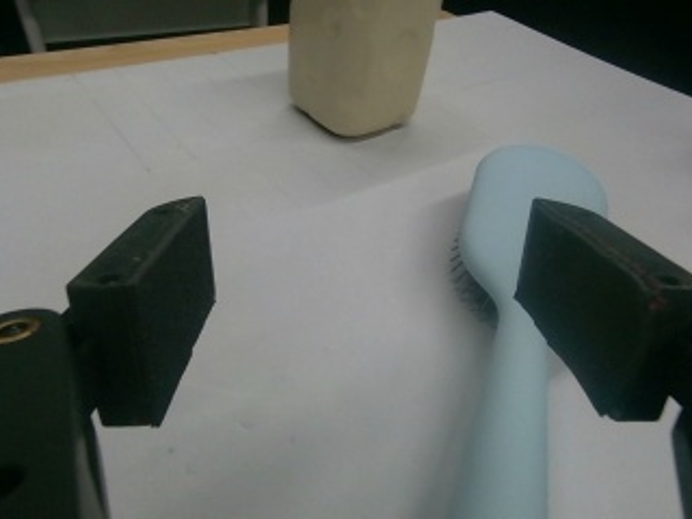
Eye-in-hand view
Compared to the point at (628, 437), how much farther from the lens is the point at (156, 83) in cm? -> About 17.9 centimetres further away.
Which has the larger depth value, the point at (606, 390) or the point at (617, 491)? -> The point at (617, 491).
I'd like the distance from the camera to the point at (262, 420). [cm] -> 18.1 centimetres or so.
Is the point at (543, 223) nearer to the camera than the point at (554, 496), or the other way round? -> The point at (543, 223) is the nearer one.
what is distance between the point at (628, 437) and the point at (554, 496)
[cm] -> Close to 4.7 centimetres.
